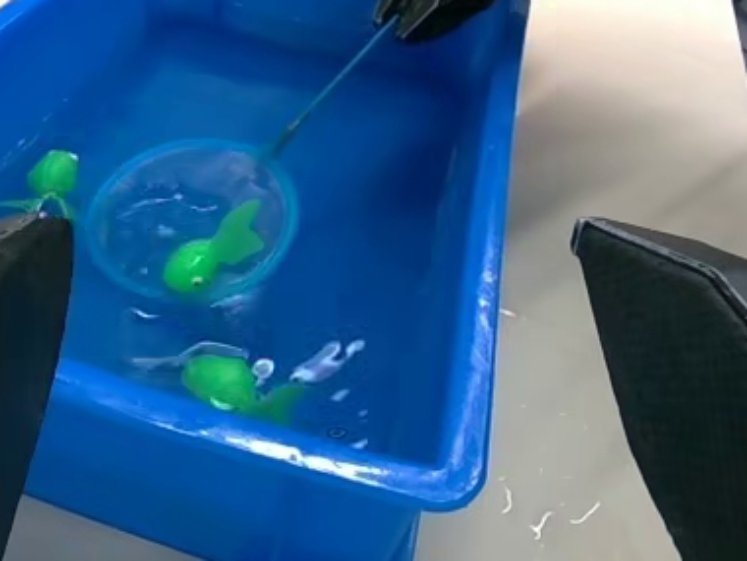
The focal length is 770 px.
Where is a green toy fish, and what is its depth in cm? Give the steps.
Position in the image: (223, 380)
Endpoints: (188, 363), (289, 411)
Apparent size = sqrt((289 - 188)^2 + (411 - 363)^2) = 112 px
Real size ≈ 3.2 cm
Depth = focal length * real size / apparent size = 770 * 3.2 / 112 = 22.0 cm
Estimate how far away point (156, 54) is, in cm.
37.4
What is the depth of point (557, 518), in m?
0.21
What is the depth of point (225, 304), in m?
0.24
